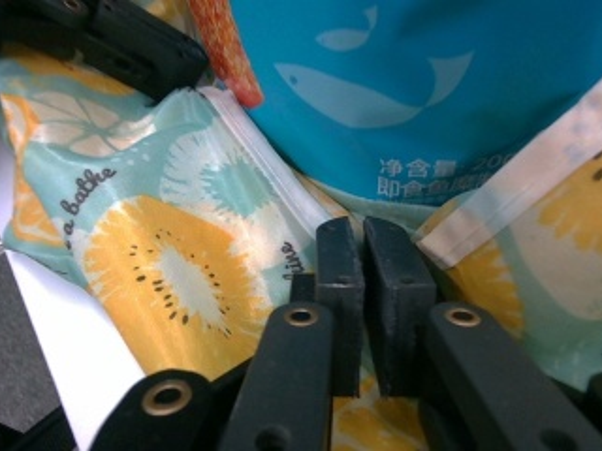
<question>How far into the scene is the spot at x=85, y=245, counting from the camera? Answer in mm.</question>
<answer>121 mm.</answer>
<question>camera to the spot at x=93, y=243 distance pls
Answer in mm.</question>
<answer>118 mm.</answer>
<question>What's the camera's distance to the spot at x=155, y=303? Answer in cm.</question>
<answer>9.4 cm.</answer>
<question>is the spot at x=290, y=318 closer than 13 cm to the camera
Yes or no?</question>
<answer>Yes.</answer>
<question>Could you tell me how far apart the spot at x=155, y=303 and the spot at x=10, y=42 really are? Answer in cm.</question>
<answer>12.0 cm.</answer>
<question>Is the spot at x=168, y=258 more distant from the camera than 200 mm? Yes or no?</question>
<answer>No.</answer>
